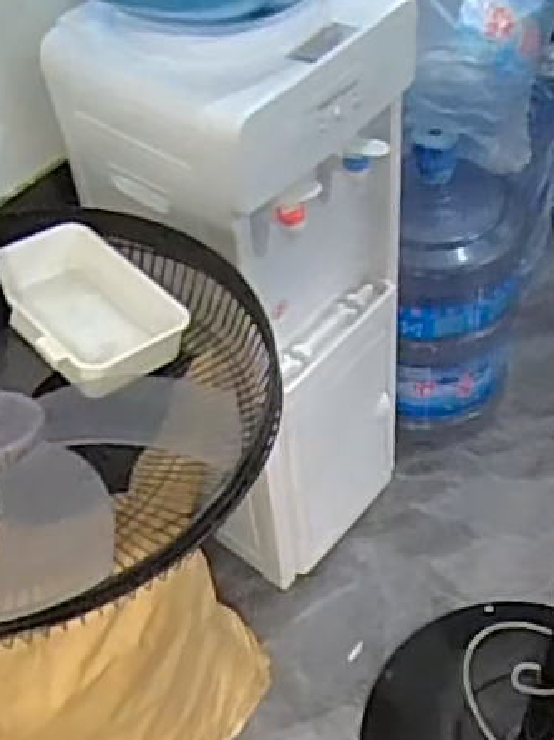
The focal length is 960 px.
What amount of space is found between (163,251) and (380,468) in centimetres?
60.2

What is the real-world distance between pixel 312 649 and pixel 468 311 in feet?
1.61

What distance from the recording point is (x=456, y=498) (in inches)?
55.93

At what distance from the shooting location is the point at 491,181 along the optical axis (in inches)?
50.82

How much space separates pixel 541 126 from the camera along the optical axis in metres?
1.49

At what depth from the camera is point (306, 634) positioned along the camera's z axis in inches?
50.45

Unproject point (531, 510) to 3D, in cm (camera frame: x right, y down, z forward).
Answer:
(37.9, 20.8, 142.3)

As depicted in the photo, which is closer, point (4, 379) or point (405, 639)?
point (4, 379)

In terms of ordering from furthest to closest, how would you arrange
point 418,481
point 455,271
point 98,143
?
point 418,481 → point 455,271 → point 98,143

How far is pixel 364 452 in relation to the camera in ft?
4.35

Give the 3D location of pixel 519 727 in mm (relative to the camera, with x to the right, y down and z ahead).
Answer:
(291, 428, 1147)

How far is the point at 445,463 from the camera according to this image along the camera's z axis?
1454 mm

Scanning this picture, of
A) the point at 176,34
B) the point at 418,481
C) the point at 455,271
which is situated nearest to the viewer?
the point at 176,34

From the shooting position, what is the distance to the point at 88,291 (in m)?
0.85

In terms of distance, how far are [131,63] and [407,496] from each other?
799mm

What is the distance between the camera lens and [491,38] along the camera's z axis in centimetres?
112.0

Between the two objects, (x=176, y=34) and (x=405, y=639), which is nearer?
(x=176, y=34)

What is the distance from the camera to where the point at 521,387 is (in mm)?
1531

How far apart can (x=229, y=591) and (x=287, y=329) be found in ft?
1.34

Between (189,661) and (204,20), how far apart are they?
22.88 inches

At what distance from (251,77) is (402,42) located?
0.499 feet

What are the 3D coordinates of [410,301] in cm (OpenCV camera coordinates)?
(17.4, -9.0, 124.1)

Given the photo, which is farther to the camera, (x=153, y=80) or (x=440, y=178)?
(x=440, y=178)
